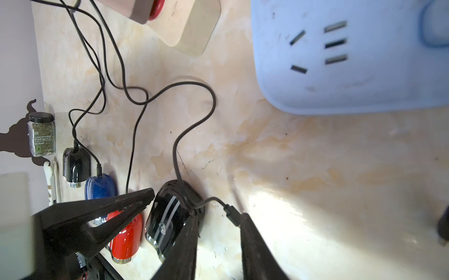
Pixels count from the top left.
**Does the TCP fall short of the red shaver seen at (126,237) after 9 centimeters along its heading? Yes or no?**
no

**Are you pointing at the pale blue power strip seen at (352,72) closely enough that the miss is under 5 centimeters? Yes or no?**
no

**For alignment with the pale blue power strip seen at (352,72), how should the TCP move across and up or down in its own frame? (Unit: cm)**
right 5.5 centimeters, up 8.0 centimeters

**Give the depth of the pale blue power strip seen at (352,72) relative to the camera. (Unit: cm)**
6.5 centimeters

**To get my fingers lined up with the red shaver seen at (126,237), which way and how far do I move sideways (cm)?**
left 12.3 centimeters

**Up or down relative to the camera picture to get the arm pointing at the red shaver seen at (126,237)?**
down

